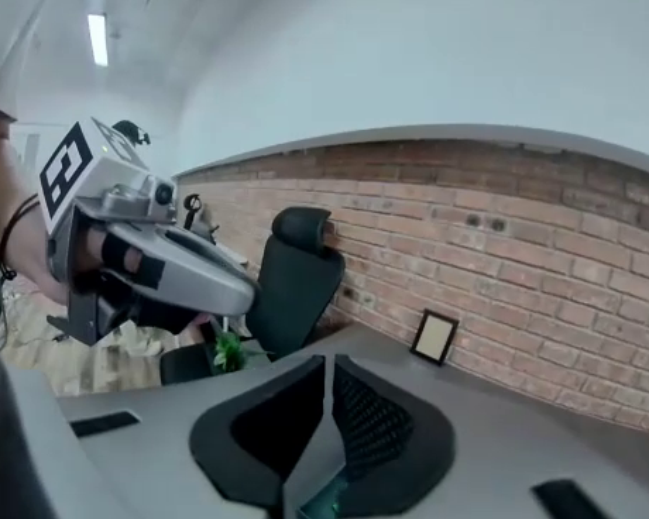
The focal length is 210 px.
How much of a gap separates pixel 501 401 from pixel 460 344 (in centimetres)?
20.7

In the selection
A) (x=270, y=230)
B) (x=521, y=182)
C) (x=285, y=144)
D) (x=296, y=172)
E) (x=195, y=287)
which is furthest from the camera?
(x=270, y=230)

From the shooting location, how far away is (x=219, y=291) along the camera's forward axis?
0.428ft

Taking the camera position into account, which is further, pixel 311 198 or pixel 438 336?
pixel 311 198

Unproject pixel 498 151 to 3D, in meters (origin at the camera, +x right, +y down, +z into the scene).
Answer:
(0.491, -0.305, 0.454)

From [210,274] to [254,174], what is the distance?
4.609 feet

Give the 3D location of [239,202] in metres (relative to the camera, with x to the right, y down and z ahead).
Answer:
(-0.638, -0.421, 1.507)

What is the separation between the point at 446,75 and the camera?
40.9cm

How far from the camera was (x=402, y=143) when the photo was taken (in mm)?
653

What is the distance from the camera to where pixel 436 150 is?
58.0 cm

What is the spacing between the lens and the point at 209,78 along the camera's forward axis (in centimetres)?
183.2

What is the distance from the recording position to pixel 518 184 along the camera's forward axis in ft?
1.412

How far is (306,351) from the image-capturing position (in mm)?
603

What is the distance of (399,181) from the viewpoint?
26.63 inches

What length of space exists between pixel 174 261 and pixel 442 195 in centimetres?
68.1

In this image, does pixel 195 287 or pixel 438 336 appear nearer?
pixel 195 287

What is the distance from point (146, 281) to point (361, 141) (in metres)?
0.808

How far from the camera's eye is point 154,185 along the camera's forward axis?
0.150m

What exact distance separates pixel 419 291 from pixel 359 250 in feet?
0.904

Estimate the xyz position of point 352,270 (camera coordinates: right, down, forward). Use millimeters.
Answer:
(109, 42, 840)

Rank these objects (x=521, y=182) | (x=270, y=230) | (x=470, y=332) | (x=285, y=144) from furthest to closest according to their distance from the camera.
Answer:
(x=270, y=230) → (x=285, y=144) → (x=470, y=332) → (x=521, y=182)

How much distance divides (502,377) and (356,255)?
2.133 feet

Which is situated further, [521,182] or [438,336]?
[438,336]
